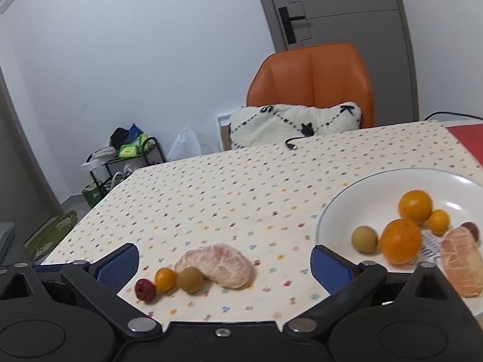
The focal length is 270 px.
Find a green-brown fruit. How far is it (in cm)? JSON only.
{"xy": [190, 279], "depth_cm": 26.3}
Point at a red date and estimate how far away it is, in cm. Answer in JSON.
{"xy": [145, 290], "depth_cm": 26.7}
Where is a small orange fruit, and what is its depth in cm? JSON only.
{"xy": [166, 278], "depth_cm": 28.0}
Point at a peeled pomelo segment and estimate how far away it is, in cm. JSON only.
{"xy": [217, 266], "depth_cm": 27.8}
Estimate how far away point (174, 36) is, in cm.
166.2
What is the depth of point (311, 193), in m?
0.37
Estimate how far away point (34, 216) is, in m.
2.33
